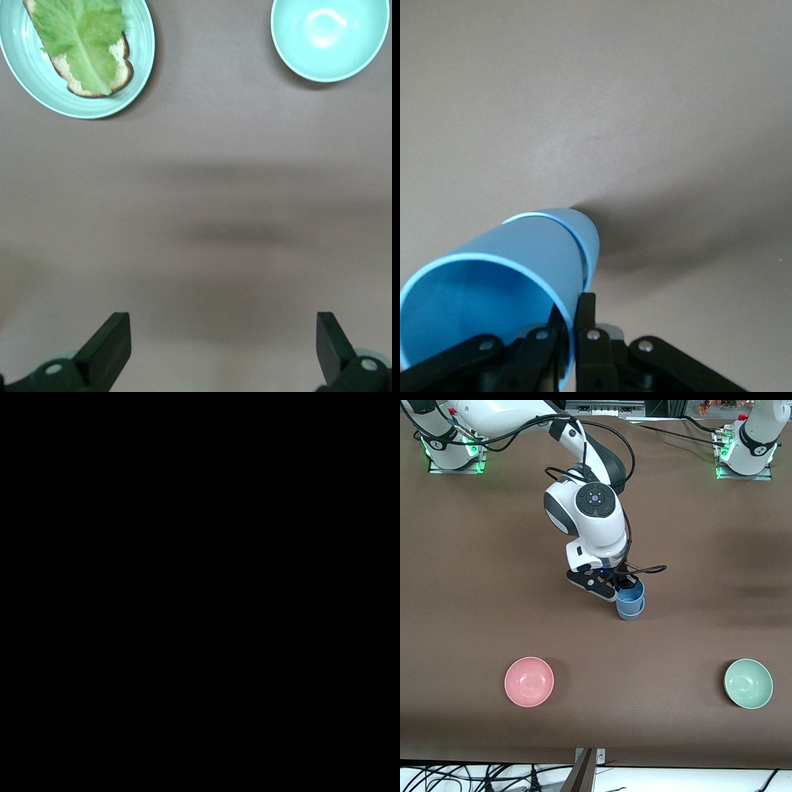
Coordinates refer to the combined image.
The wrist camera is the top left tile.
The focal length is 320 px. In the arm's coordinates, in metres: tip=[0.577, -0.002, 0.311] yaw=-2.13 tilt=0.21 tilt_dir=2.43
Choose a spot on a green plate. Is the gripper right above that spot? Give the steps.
Green plate: pixel (140, 65)
Spot straight below the gripper: (243, 178)
Offset right in the image ≈ -0.136 m
Offset up in the image ≈ 0.158 m
Image right, in the arm's axes = (cos(yaw), sin(yaw)) = (cos(-2.13), sin(-2.13)) = (-0.531, -0.848)
Image up, in the arm's axes = (-sin(yaw), cos(yaw)) = (0.848, -0.531)
Move = offset right × image right + offset up × image up = -0.136 × (-0.531, -0.848) + 0.158 × (0.848, -0.531) = (0.206, 0.031) m
New position = tip + move = (0.577, -0.002) + (0.206, 0.031) = (0.783, 0.029) m
Length of the move = √(0.206² + 0.031²) = 0.208 m
Lined up (within 0.02 m)? 0.208 ≥ 0.02, so no
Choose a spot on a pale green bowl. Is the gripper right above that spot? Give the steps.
Pale green bowl: pixel (329, 37)
Spot straight below the gripper: (243, 178)
Offset right in the image ≈ 0.115 m
Offset up in the image ≈ 0.186 m
Image right, in the arm's axes = (cos(yaw), sin(yaw)) = (cos(-2.13), sin(-2.13)) = (-0.531, -0.848)
Image up, in the arm's axes = (-sin(yaw), cos(yaw)) = (0.848, -0.531)
Move = offset right × image right + offset up × image up = 0.115 × (-0.531, -0.848) + 0.186 × (0.848, -0.531) = (0.097, -0.196) m
New position = tip + move = (0.577, -0.002) + (0.097, -0.196) = (0.674, -0.198) m
Length of the move = √(0.097² + (-0.196)²) = 0.219 m
Lined up (within 0.02 m)? 0.219 ≥ 0.02, so no
